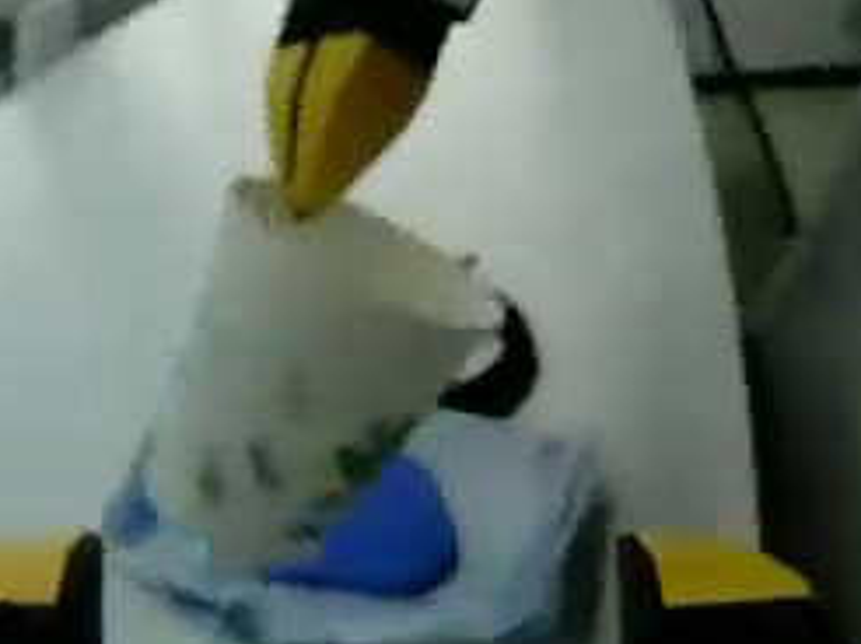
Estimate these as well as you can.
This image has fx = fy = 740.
1. Longest visible extent of the paper cup at (337,323)?
0.09 m
2. To grasp the paper cup at (337,323), what opening width is needed?
0.05 m
